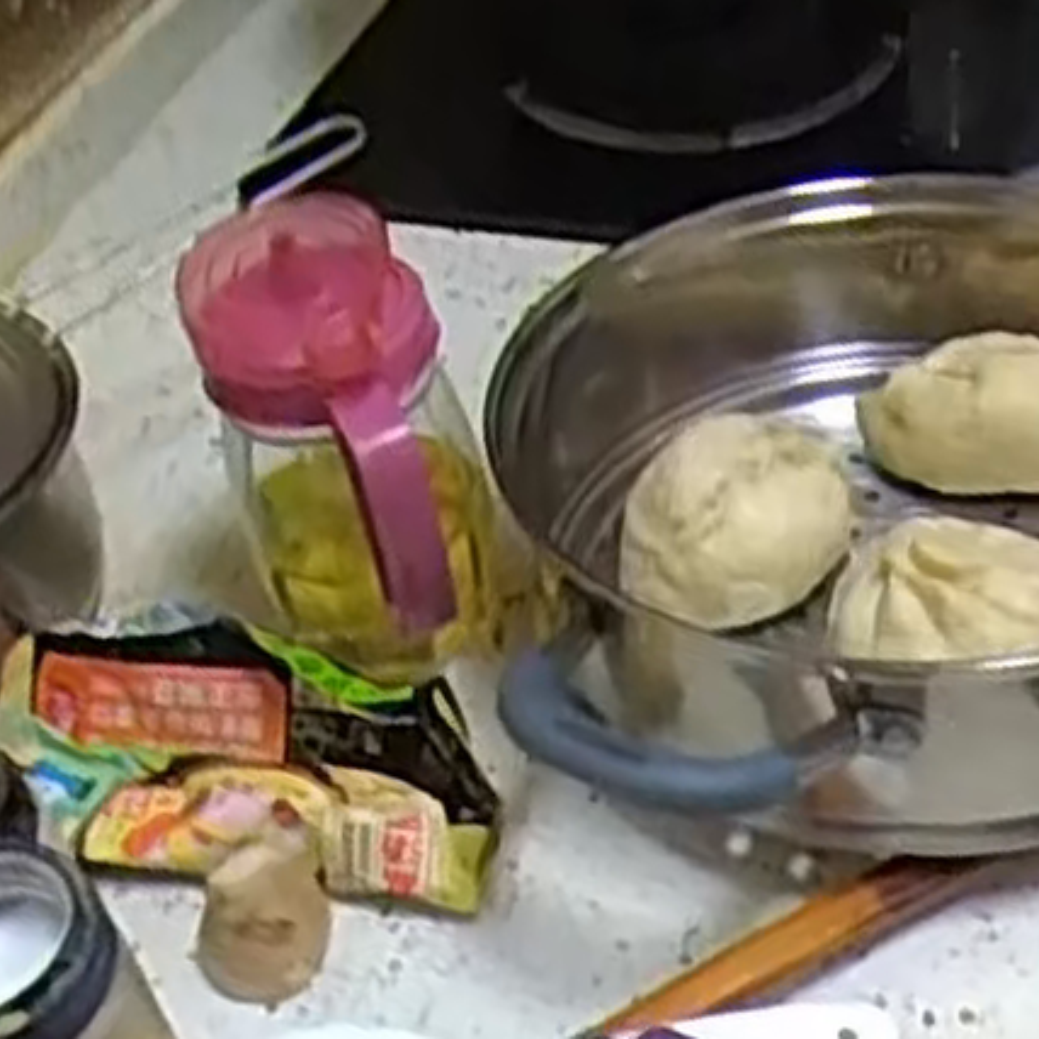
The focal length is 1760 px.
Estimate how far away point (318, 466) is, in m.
0.559
